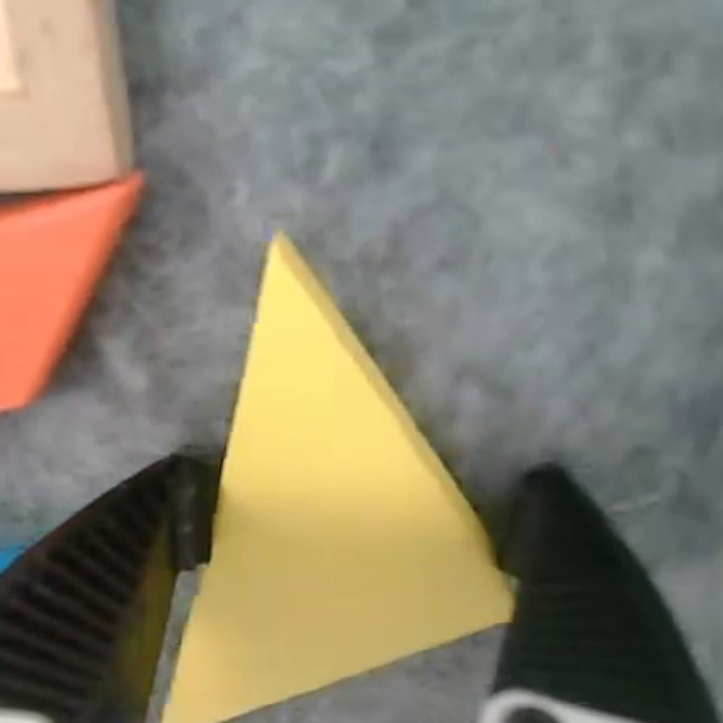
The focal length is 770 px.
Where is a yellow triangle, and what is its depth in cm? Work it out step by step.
Position in the image: (351, 563)
Endpoints: (222, 486), (488, 546)
Size in the image = sqrt((488 - 222)**2 + (546 - 486)**2) = 273 px
Real size ~ 3.8 cm
Depth = focal length * real size / size in the image = 770 * 3.8 / 273 = 10.7 cm
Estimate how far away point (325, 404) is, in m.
0.100
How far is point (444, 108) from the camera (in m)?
0.088
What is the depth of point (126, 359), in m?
0.106
